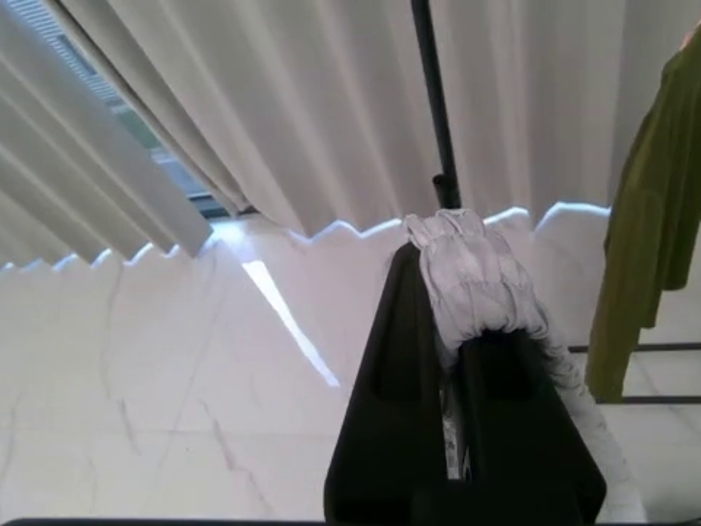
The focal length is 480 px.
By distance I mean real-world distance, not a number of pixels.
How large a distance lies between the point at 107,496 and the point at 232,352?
0.519m

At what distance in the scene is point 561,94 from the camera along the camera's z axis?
1201mm

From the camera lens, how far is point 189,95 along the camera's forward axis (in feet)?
4.755

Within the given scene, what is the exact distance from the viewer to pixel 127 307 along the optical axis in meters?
1.868

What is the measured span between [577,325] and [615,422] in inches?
11.18

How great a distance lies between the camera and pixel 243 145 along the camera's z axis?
1.522 metres

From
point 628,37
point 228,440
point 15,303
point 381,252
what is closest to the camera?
point 628,37

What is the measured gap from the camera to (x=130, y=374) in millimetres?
1660

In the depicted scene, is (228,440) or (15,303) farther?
(15,303)

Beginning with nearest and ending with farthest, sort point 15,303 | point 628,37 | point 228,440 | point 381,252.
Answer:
1. point 628,37
2. point 228,440
3. point 381,252
4. point 15,303

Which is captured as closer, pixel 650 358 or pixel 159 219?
pixel 650 358

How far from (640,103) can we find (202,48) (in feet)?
3.765

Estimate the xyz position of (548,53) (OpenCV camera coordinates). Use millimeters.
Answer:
(484, -513, 1118)

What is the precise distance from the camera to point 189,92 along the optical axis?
1439 mm

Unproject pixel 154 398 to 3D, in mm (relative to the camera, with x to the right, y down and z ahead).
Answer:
(-624, 434, 1574)

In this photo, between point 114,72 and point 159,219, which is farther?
point 159,219

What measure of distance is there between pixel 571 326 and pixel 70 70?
164.9 cm

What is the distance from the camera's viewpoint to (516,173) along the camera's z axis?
4.673ft

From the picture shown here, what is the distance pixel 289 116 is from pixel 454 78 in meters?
0.501

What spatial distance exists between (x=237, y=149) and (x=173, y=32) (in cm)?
39.0

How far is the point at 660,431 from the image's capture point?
3.424 feet

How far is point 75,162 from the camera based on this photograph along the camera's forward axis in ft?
5.434

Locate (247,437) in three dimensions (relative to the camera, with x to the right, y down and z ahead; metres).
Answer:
(-0.290, 0.500, 1.383)
